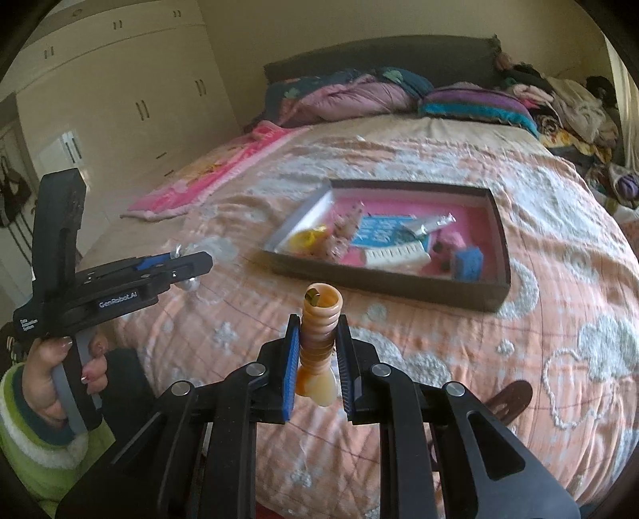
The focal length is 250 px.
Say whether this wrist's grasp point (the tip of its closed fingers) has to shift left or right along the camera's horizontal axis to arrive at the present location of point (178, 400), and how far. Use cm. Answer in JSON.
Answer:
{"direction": "left", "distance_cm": 4.2}

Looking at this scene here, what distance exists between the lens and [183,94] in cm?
186.5

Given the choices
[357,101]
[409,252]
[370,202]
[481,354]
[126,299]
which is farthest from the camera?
[357,101]

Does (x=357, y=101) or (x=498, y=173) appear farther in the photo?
(x=357, y=101)

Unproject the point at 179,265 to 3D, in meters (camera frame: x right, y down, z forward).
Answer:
(-0.110, 0.003, 0.174)

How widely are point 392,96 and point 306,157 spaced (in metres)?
0.785

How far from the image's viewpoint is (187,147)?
2123mm

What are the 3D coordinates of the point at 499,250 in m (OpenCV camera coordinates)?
(0.226, -0.015, 0.243)

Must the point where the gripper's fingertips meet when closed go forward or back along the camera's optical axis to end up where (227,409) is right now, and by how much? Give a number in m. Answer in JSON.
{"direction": "back", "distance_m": 0.075}

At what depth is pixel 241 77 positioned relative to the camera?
2.127 m

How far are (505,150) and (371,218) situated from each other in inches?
21.23

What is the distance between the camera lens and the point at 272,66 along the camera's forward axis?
184.3cm

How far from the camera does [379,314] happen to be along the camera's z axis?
0.824 feet

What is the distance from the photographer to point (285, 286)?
0.316 meters

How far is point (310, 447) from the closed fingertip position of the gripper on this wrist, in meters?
0.131

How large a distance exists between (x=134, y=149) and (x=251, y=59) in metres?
1.558

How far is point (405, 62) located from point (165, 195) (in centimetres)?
193.1

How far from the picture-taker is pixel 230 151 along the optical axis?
1238 millimetres

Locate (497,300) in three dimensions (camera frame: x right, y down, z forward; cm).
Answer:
(18.1, 3.8, 19.7)

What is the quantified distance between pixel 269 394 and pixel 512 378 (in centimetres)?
22.3

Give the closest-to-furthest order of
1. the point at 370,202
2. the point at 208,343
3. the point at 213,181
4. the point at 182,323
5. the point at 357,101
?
1. the point at 208,343
2. the point at 182,323
3. the point at 370,202
4. the point at 213,181
5. the point at 357,101

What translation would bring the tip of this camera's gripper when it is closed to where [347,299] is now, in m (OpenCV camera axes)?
(0.032, 0.006, 0.146)

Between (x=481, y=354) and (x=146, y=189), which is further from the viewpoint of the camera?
(x=146, y=189)

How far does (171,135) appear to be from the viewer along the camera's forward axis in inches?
75.83

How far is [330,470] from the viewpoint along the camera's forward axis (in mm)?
151

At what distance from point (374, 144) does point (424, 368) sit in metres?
0.649

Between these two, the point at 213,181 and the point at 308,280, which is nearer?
the point at 308,280
